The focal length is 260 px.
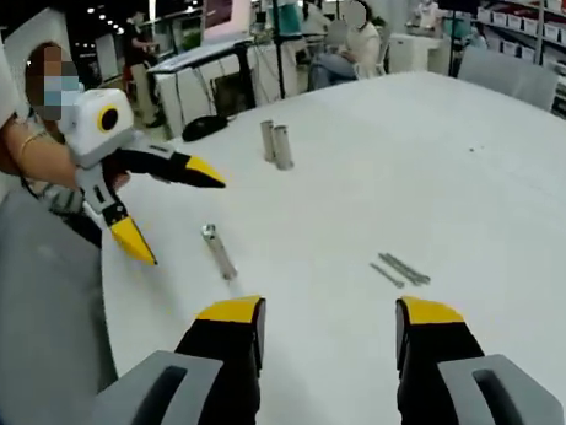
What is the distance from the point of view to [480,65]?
673mm

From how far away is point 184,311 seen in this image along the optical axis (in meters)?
0.227

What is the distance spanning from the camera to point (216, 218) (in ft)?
1.063

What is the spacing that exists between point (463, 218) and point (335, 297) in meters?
0.183

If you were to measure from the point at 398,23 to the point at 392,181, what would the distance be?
5.746 meters

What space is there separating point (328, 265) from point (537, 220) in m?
0.286

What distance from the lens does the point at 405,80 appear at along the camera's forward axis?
742 millimetres

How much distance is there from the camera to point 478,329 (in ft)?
0.518

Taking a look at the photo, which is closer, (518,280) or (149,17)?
(518,280)

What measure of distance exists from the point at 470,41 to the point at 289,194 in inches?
172.66

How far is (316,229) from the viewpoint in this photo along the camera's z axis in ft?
0.937

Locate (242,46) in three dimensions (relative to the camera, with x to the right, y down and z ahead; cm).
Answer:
(-12.4, -43.6, 58.8)

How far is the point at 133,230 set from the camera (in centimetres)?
19.4

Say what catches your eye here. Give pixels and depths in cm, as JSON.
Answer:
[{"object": "cotter pins", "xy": [407, 270], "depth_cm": 22.2}]

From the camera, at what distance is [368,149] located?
1.322ft

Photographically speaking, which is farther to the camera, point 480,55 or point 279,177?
point 480,55

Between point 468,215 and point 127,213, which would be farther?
point 468,215

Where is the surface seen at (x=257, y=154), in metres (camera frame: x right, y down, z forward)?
(-0.045, -0.099, 0.437)
